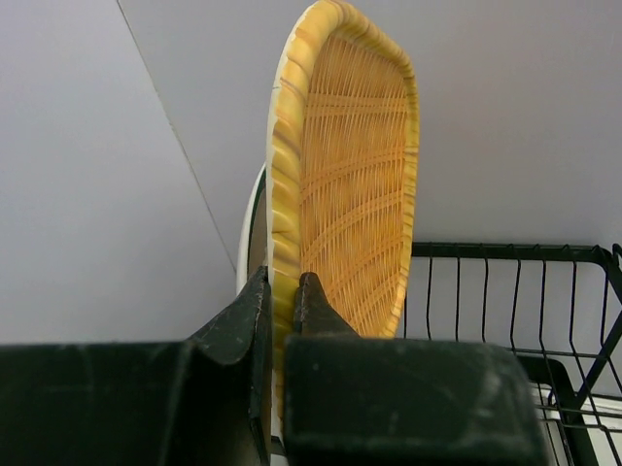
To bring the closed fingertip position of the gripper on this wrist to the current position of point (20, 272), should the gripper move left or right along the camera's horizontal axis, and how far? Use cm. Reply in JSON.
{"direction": "left", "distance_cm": 16.2}

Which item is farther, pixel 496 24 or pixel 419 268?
pixel 419 268

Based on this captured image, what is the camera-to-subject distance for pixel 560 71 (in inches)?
9.65

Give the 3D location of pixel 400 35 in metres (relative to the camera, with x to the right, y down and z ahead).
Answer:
(0.066, -0.137, 0.257)

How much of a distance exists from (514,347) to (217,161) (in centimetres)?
38.2

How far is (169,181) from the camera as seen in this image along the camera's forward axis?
1.112 ft

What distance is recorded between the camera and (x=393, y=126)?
0.246 meters

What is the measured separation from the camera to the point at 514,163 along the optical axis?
11.56 inches

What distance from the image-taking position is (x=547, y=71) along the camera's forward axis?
0.811ft

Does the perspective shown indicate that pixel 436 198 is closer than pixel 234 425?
No

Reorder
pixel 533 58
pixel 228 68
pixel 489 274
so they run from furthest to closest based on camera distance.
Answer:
1. pixel 489 274
2. pixel 228 68
3. pixel 533 58

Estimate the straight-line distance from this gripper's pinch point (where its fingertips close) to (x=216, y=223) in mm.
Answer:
276

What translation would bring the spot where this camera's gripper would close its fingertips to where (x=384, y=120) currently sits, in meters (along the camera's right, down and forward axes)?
(0.054, -0.087, 0.082)

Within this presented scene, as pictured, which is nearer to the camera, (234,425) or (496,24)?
(234,425)

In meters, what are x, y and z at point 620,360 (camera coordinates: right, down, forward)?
(0.342, 0.134, 0.408)

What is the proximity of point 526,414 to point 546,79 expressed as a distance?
0.288 m

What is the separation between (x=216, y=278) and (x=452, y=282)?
9.83 inches

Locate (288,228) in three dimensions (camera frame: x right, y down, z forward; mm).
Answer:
(-5, -3, 120)

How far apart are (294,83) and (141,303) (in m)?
0.260

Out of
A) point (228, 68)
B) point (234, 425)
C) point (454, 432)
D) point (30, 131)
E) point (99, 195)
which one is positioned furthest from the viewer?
point (228, 68)

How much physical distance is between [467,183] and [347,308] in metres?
0.169

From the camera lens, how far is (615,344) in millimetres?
316

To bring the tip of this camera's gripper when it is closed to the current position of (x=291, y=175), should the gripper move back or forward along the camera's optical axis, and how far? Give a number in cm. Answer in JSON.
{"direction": "back", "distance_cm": 3.1}

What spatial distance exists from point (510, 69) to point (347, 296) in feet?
0.615

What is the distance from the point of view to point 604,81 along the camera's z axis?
0.242 metres

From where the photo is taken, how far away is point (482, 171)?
0.305 meters

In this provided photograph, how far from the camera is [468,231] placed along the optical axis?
13.67 inches
